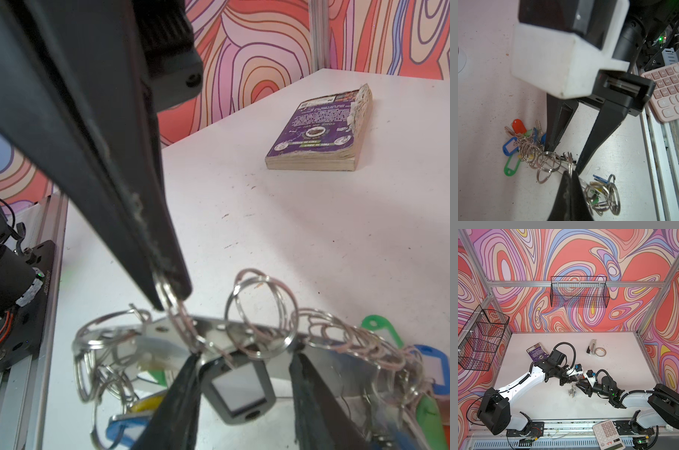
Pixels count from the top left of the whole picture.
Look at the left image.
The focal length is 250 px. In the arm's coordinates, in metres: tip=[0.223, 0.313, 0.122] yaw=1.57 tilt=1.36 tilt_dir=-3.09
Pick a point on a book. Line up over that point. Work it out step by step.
Book: at (322, 132)
Going straight down, the gripper lands at: (239, 367)
Offset right in the image ≈ 0.111 m
Offset up in the image ≈ 0.336 m
Image right, in the arm's axes = (cos(yaw), sin(yaw)) = (cos(1.57), sin(1.57)) = (0.001, 1.000)
Image up, in the arm's axes = (-sin(yaw), cos(yaw)) = (-1.000, 0.001)
Move = offset right × image right + offset up × image up = 0.111 × (0.001, 1.000) + 0.336 × (-1.000, 0.001) = (-0.336, 0.111) m
New position = tip + move = (0.223, 0.313) + (-0.336, 0.111) = (-0.113, 0.424) m
Distance to move = √((-0.336)² + 0.111²) = 0.354 m
Already lined up (within 0.02 m)? 0.354 ≥ 0.02, so no
